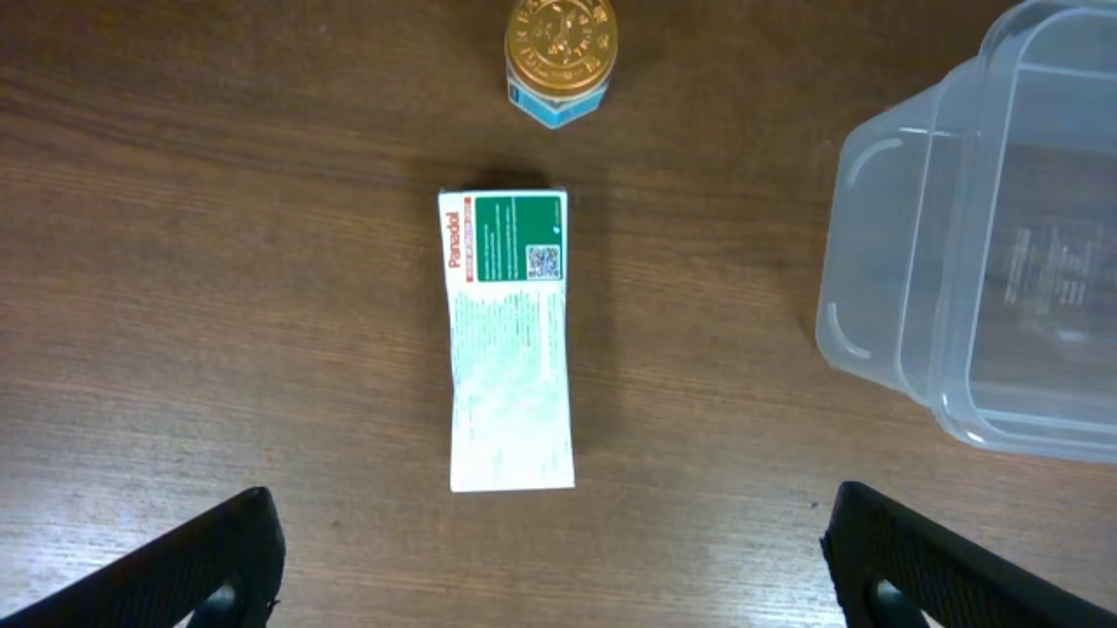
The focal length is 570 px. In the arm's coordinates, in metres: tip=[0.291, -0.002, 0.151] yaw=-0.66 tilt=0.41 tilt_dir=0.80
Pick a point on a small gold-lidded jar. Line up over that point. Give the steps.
Small gold-lidded jar: pixel (561, 40)
Where the gripper would land: (541, 385)
Gap right in the image: about 0.005 m
Gap up in the image: about 0.126 m
Image right, in the arm's axes = (cos(yaw), sin(yaw)) = (cos(-0.66), sin(-0.66)) = (0.790, -0.613)
Image up, in the arm's axes = (-sin(yaw), cos(yaw)) = (0.613, 0.790)
Move = gap right * image right + gap up * image up = 0.005 * (0.790, -0.613) + 0.126 * (0.613, 0.790) = (0.081, 0.096) m
Goal = tip + move = (0.291, -0.002) + (0.081, 0.096) = (0.372, 0.094) m
Length of the move = sqrt(0.081^2 + 0.096^2) = 0.126 m
Already lined up (within 0.02 m)? 0.126 >= 0.02, so no
